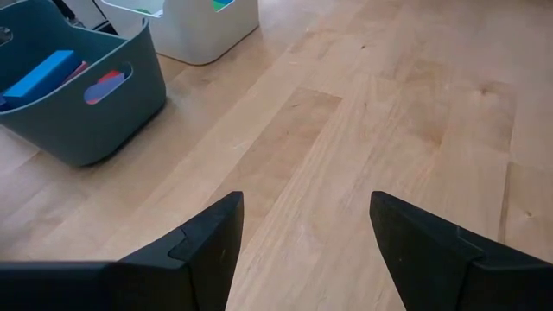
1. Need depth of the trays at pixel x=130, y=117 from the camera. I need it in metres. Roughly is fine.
about 0.25 m
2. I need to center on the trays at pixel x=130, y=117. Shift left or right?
left
